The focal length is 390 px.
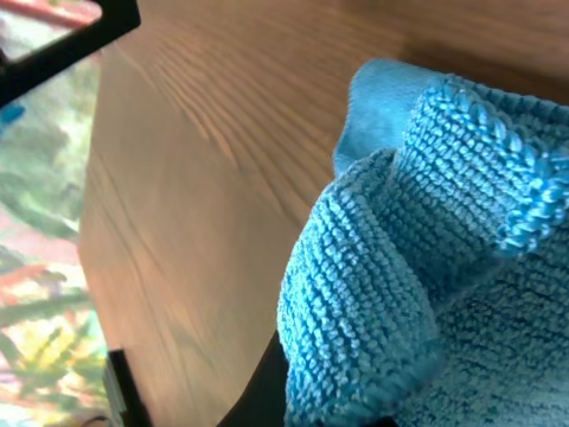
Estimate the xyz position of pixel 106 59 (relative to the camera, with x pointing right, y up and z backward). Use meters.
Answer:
(-0.307, 0.266, -0.674)

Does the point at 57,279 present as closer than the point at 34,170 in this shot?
No

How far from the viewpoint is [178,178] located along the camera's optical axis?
1.414 feet

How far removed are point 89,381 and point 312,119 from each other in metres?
1.58

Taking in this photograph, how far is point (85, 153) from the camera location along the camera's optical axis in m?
1.03

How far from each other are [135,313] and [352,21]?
0.48 m

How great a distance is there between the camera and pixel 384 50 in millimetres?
213

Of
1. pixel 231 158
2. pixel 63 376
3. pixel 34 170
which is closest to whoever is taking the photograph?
pixel 231 158

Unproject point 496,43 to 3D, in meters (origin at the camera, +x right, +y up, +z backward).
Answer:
(0.095, 0.076, -0.165)

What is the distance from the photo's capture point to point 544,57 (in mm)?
150

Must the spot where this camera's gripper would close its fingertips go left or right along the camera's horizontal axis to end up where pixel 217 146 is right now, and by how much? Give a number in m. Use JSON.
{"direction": "left", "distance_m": 0.066}

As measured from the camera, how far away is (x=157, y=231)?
483 mm

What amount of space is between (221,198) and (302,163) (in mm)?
116

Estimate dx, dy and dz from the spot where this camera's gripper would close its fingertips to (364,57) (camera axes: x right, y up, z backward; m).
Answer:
(0.043, 0.127, -0.130)

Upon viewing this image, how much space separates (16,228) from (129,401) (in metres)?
0.74

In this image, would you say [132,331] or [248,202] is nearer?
[248,202]

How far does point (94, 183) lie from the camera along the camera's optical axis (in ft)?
2.39

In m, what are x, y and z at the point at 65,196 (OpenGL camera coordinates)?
(-0.589, 0.047, -1.063)

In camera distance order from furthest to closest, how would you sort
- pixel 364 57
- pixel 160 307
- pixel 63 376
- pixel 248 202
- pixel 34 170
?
pixel 63 376 > pixel 34 170 > pixel 160 307 > pixel 248 202 > pixel 364 57

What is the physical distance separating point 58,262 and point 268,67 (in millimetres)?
1105

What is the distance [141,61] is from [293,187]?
37.5cm

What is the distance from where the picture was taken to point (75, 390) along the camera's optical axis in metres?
1.46

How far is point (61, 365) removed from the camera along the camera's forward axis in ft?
4.48

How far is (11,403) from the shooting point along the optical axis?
1.35 meters

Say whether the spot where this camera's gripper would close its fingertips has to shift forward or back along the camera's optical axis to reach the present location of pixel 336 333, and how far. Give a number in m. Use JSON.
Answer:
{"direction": "back", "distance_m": 0.026}

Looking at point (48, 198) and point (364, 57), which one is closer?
point (364, 57)

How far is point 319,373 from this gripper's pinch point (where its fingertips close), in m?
0.03
